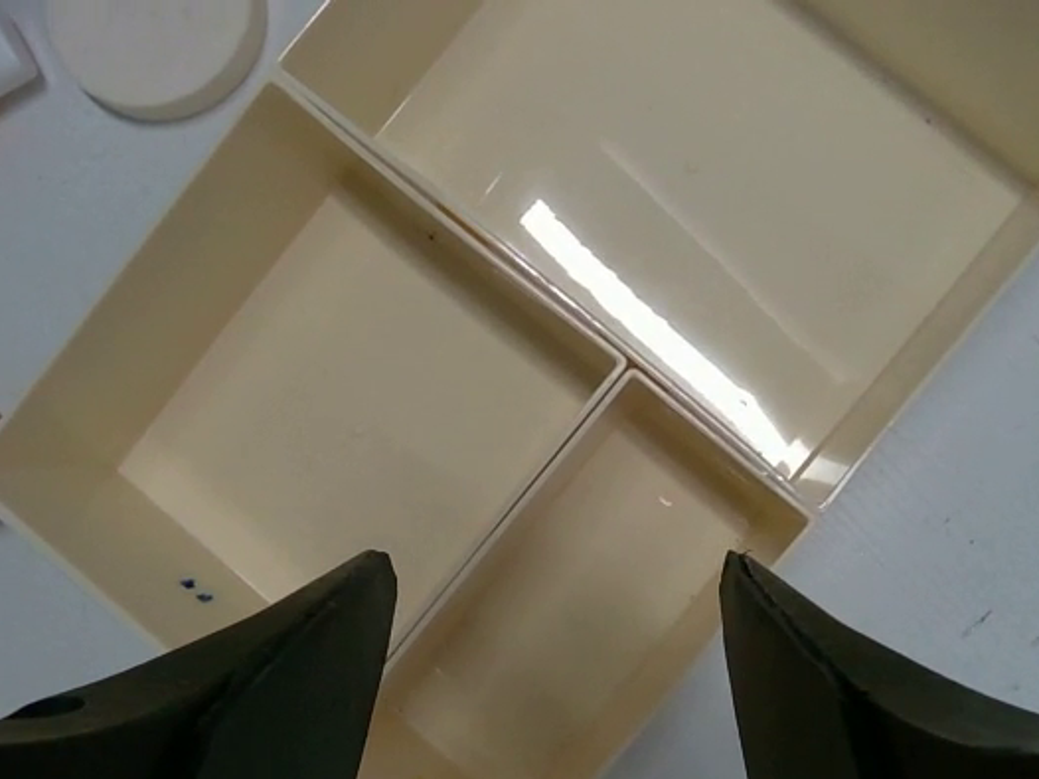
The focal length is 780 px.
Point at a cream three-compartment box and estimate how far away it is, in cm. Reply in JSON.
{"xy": [542, 297], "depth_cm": 23.8}
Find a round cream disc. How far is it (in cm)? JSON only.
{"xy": [160, 60], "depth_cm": 30.9}
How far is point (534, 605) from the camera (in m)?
0.306
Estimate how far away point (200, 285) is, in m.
0.280
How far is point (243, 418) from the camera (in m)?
0.312
